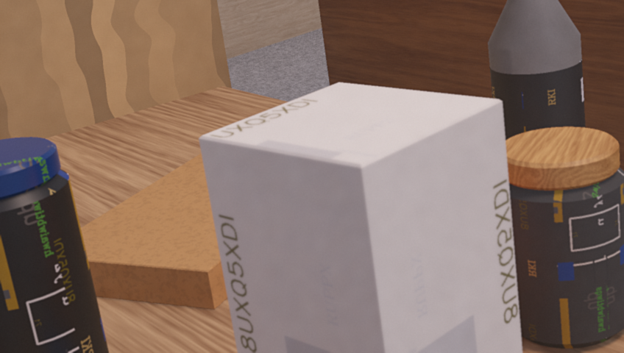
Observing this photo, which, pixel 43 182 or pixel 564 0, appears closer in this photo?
pixel 43 182

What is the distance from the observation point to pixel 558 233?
21.37 inches

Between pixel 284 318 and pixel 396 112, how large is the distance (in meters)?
0.078

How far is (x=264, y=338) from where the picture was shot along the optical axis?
35.7 centimetres

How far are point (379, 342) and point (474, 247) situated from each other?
49 millimetres

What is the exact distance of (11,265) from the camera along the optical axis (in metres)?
0.540

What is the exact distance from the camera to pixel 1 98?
1.112 meters

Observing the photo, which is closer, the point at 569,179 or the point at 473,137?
the point at 473,137

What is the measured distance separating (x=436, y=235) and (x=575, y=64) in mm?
438

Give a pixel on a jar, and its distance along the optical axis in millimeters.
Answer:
(567,234), 542 millimeters

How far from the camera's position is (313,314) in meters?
0.333

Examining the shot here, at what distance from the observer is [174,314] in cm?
68.1

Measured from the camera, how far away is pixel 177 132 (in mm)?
1100

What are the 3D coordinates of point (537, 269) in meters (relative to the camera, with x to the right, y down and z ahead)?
(0.120, 0.050, 0.555)

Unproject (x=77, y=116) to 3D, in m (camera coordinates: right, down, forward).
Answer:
(-0.263, -0.067, 1.166)

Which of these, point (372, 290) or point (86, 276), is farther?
point (86, 276)

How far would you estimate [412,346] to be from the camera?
323 millimetres

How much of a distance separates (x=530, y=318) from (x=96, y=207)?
0.457 metres
